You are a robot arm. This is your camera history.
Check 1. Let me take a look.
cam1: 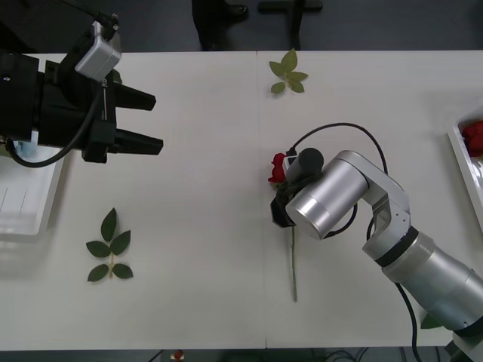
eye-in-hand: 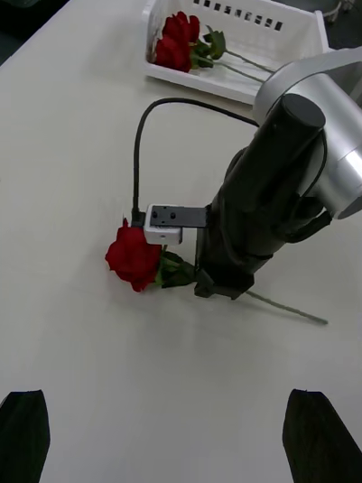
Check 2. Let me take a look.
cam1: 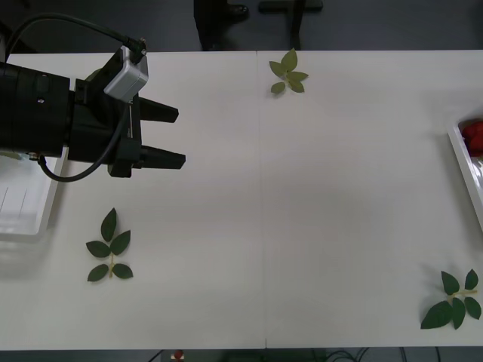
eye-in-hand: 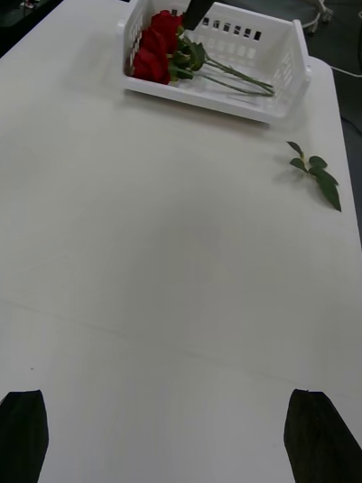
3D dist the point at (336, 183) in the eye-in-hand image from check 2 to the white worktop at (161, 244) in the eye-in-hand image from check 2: 35.7 cm
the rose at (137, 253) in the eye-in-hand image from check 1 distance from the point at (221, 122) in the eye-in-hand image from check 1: 38.2 cm
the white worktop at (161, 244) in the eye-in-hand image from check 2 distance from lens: 50.4 cm
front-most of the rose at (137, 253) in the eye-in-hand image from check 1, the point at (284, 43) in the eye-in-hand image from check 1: the rose at (137, 253) in the eye-in-hand image from check 1
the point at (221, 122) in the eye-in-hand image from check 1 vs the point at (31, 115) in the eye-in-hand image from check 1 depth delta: 9.7 cm
